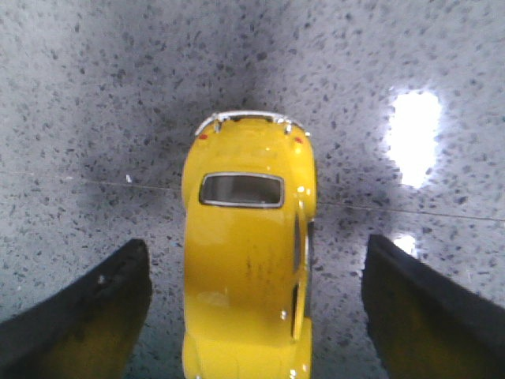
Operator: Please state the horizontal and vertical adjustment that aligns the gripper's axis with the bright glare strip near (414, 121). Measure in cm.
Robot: Right 5.7 centimetres, then up 4.1 centimetres.
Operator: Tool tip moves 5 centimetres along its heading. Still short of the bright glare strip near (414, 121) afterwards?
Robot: No.
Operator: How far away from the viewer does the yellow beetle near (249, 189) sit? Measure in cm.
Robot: 11.6 centimetres.
